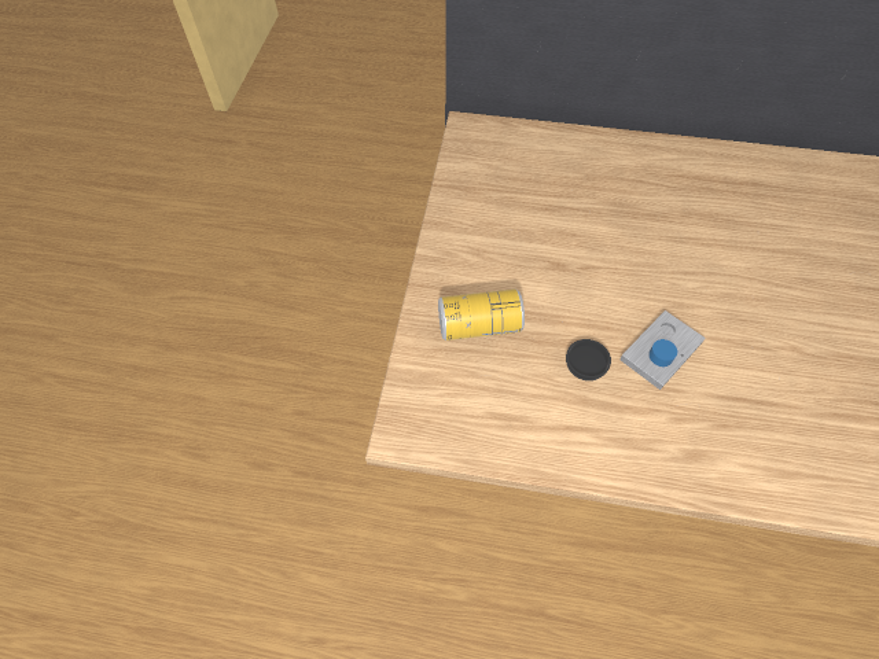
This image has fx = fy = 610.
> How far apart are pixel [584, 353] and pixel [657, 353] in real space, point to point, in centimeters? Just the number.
10
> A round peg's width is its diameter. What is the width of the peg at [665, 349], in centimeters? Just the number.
4
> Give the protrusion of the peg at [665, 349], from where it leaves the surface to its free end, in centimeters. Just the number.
2
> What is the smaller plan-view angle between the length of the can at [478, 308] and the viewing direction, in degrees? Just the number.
83
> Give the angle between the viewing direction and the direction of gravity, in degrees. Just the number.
32
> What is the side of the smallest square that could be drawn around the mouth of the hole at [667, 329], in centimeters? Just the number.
2
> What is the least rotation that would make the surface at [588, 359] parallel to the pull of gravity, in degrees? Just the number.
90
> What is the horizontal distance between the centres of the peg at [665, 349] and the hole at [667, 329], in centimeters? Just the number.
5
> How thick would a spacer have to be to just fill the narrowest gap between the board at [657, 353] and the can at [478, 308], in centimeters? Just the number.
15
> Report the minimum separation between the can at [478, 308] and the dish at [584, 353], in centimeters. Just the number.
7
